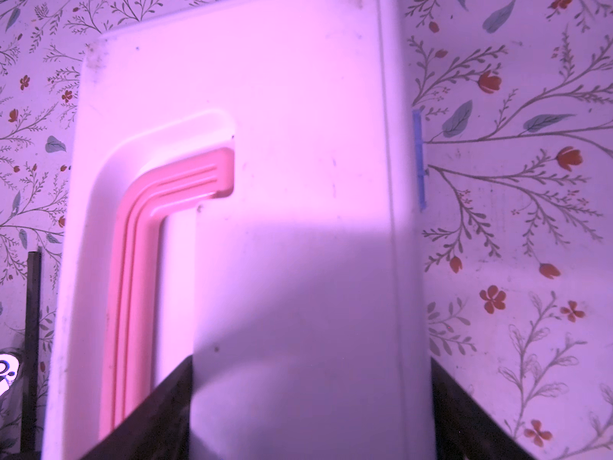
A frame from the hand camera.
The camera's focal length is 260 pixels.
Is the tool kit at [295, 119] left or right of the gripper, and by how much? Left 4 millimeters.
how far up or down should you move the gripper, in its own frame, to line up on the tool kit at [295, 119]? Up 78 millimeters.
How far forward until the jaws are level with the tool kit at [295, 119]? ~29 millimeters.
